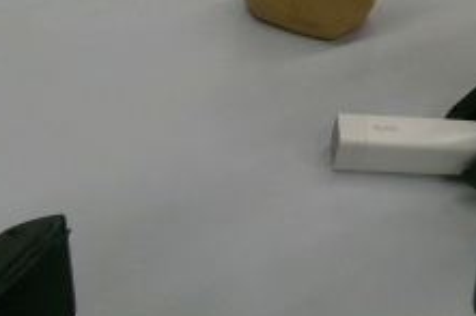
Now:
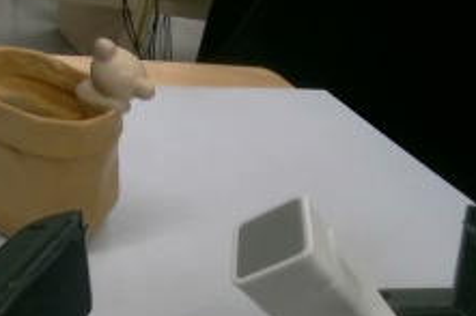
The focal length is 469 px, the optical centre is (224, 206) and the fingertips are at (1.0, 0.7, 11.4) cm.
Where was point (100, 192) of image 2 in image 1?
out of view
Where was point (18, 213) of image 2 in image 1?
[309, 1]
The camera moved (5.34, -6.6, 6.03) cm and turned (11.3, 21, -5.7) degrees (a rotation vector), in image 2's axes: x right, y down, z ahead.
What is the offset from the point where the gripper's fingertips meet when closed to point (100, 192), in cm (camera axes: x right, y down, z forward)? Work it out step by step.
In image 1: out of view, so can't triangulate
Estimated depth ~ 24.6 cm
Right of the camera = (x - centre x) * depth / focal length = (100 - 224) * 24.6 / 469 = -6.5 cm
Down from the camera = (y - centre y) * depth / focal length = (192 - 206) * 24.6 / 469 = -0.7 cm
From the fingertips = (right, down, depth) - fingertips = (-6.5, -0.7, 24.6) - (1.0, 0.7, 11.4) = (-7.5, -1.4, 13.2) cm
Would the fingertips close on that exact spot? no
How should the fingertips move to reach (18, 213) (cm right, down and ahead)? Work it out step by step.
In image 1: (309, 1)
Lens distortion: small
Without the rotation = (309, 1) rotated by (-11.3, -21, 5.7) degrees = (149, 105)
Parallax in x = 149 - 18 = 131 px
Pixels from centre = 149 - 224 = -75 px
Depth = (focal length * move right - pixels from centre * move ahead) / parallax = (469 * 5.34 - (-75) * 6.03) / 131 = (2504.46 - (-452.25)) / 131 = 2956.71 / 131 = 22.6 cm
Right of the camera = (x - centre x) * depth / focal length = (18 - 224) * 22.6 / 469 = -9.9 cm
Down from the camera = (y - centre y) * depth / focal length = (213 - 206) * 22.6 / 469 = 0.3 cm
From the fingertips = (right, down, depth) - fingertips = (-9.9, 0.3, 22.6) - (1.0, 0.7, 11.4) = (-10.9, -0.4, 11.2) cm
Would the fingertips close on that exact spot? no
